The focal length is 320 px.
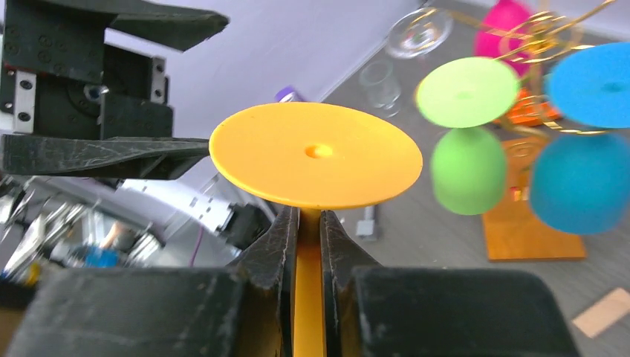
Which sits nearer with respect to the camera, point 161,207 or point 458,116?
point 458,116

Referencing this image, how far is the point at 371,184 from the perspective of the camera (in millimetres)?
102

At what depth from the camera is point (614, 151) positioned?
0.840 feet

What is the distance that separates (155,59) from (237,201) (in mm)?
604

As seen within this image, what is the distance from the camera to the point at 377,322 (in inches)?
1.31

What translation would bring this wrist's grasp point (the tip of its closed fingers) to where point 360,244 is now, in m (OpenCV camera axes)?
(0.088, 0.108, 0.470)

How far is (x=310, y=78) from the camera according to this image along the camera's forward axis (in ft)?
2.970

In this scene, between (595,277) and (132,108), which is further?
(595,277)

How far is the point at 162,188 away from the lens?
573 millimetres

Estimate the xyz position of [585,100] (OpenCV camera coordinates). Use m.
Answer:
(0.183, -0.054, 0.216)

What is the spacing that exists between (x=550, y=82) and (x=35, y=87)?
0.348 metres

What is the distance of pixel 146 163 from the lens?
226 millimetres

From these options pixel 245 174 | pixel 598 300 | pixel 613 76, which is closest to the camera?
pixel 245 174

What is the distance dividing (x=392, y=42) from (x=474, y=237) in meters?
0.353

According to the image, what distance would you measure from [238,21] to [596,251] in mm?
781

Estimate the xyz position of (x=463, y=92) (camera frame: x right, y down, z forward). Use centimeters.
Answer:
(12.3, -7.3, 26.8)

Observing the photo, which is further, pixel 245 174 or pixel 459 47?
pixel 459 47

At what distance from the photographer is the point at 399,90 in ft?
2.319

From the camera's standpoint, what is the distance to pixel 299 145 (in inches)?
4.59

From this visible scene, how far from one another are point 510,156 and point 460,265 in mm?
208

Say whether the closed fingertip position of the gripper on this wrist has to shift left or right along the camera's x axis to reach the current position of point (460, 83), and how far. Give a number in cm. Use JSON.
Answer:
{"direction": "right", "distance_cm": 12.6}

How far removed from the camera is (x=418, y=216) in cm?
59.4

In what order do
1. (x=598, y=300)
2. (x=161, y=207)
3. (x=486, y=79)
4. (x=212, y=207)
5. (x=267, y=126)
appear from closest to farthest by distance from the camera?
(x=267, y=126), (x=486, y=79), (x=598, y=300), (x=212, y=207), (x=161, y=207)

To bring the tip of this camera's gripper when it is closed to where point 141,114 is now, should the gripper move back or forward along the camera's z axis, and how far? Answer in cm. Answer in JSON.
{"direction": "forward", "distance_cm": 8.8}

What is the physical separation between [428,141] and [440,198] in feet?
1.019

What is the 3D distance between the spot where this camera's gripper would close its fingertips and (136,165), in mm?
147

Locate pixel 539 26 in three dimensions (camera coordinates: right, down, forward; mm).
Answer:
(200, -137, 285)
